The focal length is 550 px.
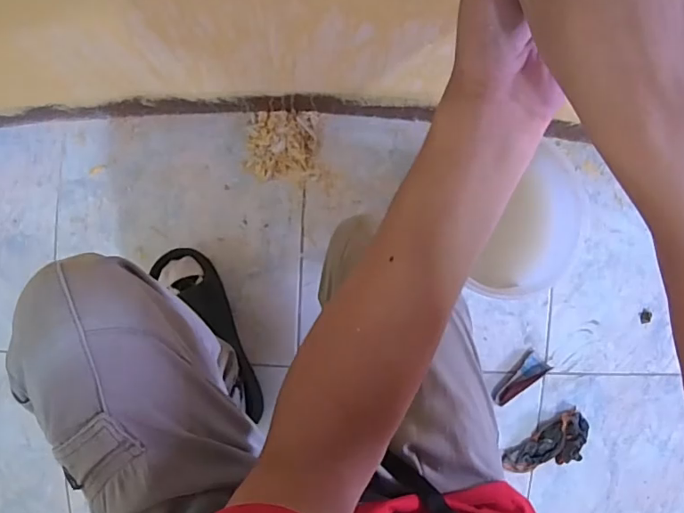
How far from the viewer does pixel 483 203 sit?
294 millimetres

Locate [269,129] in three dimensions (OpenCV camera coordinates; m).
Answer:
(-0.109, -0.193, 0.807)

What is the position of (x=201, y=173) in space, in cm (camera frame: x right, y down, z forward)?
(-21.6, -13.1, 82.3)

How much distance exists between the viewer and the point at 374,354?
1.030 feet

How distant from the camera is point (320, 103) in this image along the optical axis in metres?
0.774

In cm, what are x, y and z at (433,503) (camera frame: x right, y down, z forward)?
(8.7, 23.1, 47.6)

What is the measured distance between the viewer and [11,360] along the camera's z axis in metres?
0.314

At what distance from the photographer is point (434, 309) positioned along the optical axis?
31.1cm

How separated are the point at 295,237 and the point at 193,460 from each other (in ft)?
1.663

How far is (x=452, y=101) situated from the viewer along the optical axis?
0.289 metres

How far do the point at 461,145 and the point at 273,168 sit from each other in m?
0.557

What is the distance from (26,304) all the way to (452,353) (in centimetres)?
40.5

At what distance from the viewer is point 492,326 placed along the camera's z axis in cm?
83.9

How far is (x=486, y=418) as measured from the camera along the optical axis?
548 mm

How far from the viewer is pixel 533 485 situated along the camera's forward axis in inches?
32.96
